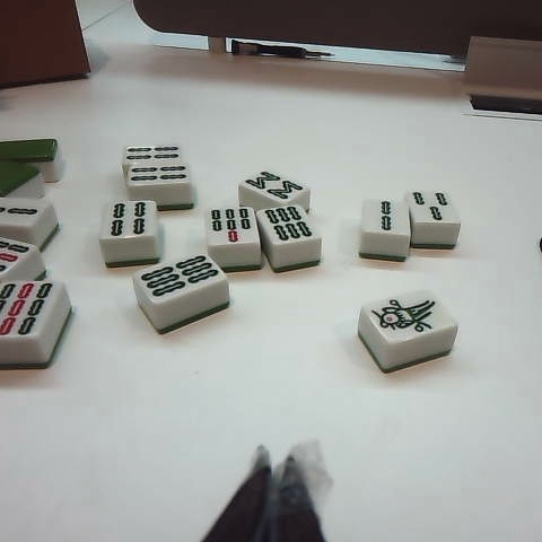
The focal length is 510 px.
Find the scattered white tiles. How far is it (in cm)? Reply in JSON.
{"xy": [182, 291], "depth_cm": 27.4}
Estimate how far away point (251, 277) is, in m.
0.321
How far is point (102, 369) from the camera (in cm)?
25.7
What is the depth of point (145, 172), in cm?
37.3
